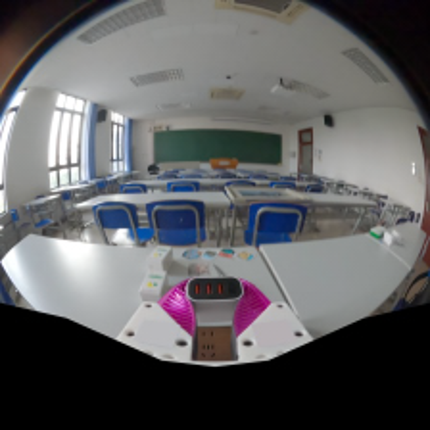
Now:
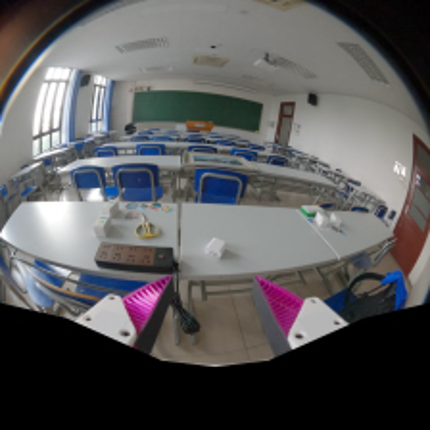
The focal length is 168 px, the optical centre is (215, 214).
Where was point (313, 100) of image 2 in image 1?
[329, 122]
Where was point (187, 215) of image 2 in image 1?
[275, 262]
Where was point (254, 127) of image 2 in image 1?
[276, 160]
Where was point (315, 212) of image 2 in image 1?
[383, 232]
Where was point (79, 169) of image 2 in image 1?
[104, 205]
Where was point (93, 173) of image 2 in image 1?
[121, 211]
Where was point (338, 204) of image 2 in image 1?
[372, 223]
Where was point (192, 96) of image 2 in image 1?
[212, 134]
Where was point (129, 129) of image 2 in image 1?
[152, 169]
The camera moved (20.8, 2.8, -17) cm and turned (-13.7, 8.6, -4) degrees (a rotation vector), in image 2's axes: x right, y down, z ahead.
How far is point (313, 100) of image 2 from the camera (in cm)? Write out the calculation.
Same point in image 1: (329, 122)
Lens distortion: too large to triangulate
Depth by eye ≈ 377.2 cm
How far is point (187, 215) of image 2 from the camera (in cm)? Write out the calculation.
Same point in image 1: (275, 262)
Lens distortion: too large to triangulate
Depth by eye ≈ 64.8 cm
